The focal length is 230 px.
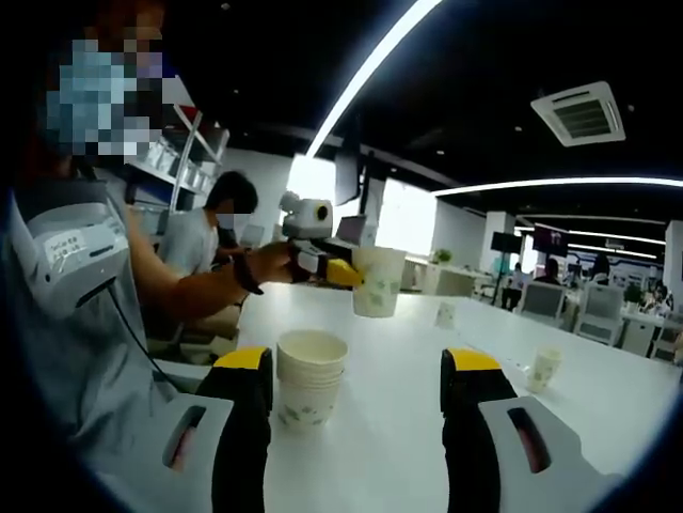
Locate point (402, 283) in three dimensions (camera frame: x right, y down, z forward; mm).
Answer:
(1178, 760, 5047)

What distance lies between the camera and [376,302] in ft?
0.85

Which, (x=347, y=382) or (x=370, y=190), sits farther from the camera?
(x=370, y=190)

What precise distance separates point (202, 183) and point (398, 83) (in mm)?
2844

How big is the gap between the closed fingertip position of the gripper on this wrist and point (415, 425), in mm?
223

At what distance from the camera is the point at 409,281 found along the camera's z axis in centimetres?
509.1

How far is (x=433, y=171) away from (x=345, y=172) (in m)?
4.21

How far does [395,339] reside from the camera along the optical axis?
0.54m

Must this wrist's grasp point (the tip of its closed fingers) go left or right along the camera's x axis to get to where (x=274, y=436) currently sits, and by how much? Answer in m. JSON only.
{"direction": "left", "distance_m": 0.097}

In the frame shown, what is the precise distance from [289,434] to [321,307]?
52.8 centimetres

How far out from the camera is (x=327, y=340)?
9.25 inches

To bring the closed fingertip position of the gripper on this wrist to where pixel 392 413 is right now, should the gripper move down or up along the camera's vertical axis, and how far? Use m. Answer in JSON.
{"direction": "down", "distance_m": 0.176}

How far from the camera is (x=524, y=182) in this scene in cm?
303.5

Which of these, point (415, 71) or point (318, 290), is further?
point (415, 71)

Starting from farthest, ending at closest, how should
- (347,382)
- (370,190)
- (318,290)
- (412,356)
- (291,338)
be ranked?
(370,190) > (318,290) > (412,356) > (347,382) > (291,338)

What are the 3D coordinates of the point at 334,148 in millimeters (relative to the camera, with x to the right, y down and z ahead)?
(-372, -2275, 4658)

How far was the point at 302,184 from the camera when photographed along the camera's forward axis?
5010 millimetres

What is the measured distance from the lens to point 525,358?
1.387 ft

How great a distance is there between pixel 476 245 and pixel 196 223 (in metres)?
7.50

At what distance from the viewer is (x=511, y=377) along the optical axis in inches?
13.33

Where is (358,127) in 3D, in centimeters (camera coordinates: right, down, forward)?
(3.1, -56.3, 92.9)

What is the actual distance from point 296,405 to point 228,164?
5.53m

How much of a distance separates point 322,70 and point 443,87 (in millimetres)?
1505

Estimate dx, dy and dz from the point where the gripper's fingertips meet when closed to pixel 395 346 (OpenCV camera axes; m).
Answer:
(0.093, 0.172, 0.365)

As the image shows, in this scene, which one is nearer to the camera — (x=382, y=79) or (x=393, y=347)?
(x=393, y=347)

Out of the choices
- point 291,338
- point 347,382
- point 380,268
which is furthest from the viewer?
point 347,382

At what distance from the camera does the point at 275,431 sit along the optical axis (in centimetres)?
18.7
